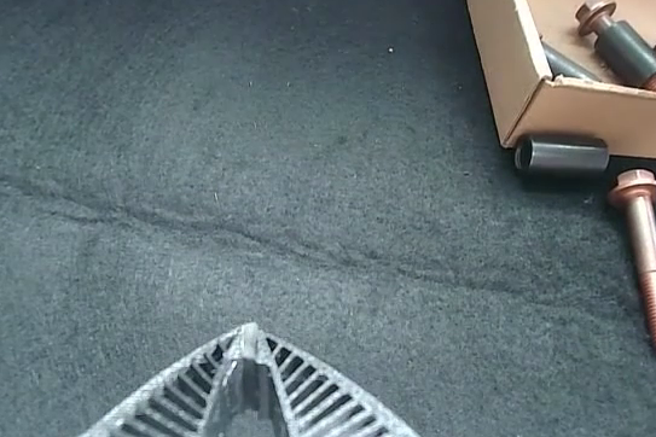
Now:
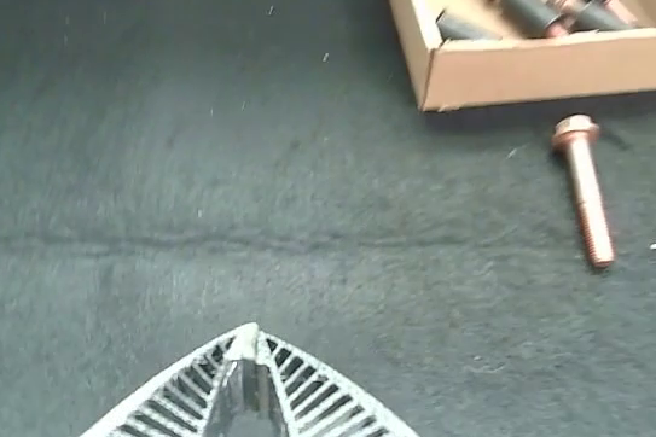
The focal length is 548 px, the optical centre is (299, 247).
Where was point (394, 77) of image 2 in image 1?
[464, 88]
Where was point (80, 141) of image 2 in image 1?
[89, 83]
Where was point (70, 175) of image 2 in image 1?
[69, 119]
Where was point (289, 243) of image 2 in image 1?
[316, 252]
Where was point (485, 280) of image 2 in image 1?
[538, 344]
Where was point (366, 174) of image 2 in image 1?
[417, 190]
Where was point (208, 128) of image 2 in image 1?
[242, 100]
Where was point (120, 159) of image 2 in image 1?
[132, 113]
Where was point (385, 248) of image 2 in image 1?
[428, 281]
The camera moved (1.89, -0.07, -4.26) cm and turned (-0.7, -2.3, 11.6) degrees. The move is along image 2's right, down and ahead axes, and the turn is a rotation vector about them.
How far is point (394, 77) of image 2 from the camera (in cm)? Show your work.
Same point in image 1: (464, 88)
Lens distortion: small
With the camera's turn undone = (464, 88) rotated by (0.7, 2.3, -11.6) degrees = (452, 46)
Disparity in x = 452 - 394 = 58 px
Pixels from centre = 452 - 299 = 153 px
Depth = (focal length * move right - pixels from centre * move ahead) / disparity = (548 * 1.89 - 153 * (-4.26)) / 58 = (1035.72 - (-651.78)) / 58 = 1687.5 / 58 = 29.1 cm
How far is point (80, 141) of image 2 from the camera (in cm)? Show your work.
Same point in image 1: (89, 83)
Lens distortion: small
With the camera's turn undone = (89, 83) rotated by (0.7, 2.3, -11.6) degrees = (84, 121)
Disparity in y = 121 - 141 = -20 px
Pixels from centre = 121 - 247 = -126 px
Depth = (focal length * move down - pixels from centre * move ahead) / disparity = (548 * (-0.07) - (-126) * (-4.26)) / (-20) = (-38.36 - 536.76) / (-20) = -575.12 / (-20) = 28.8 cm
